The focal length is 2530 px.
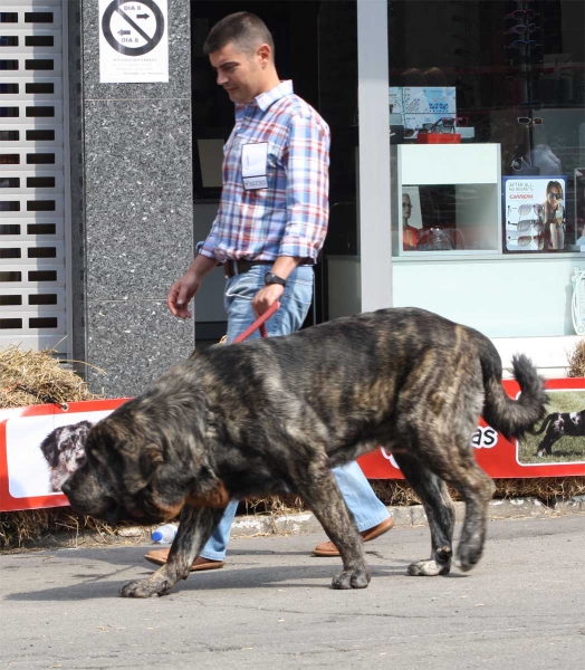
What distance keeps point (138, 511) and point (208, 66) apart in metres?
13.2

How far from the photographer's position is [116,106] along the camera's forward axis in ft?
52.8

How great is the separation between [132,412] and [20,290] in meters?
7.31

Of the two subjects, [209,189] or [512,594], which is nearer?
[512,594]

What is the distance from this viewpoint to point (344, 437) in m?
10.5

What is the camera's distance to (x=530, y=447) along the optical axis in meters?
14.1

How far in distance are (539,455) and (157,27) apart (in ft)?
13.1

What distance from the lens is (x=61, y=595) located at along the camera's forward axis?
35.8 feet

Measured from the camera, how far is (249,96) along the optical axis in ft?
37.0

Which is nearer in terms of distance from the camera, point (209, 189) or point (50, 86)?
point (50, 86)

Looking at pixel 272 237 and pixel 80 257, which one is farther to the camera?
pixel 80 257

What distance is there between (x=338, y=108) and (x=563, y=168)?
81.0 inches

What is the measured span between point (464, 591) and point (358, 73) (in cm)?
752

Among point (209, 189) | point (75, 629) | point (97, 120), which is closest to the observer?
point (75, 629)

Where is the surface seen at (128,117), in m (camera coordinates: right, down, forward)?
(-1.04, -1.38, 16.12)

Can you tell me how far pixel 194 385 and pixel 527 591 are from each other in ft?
5.40

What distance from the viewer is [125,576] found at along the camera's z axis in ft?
38.4

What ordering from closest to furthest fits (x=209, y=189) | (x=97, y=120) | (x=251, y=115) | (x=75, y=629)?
(x=75, y=629), (x=251, y=115), (x=97, y=120), (x=209, y=189)

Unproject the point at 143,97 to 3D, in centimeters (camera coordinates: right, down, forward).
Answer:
(-95, -151, 1615)

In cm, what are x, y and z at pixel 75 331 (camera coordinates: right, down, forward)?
(-146, -3, 1703)

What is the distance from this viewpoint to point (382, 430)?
10.7 metres

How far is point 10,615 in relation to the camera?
10139 millimetres

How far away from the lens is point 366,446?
10653 mm
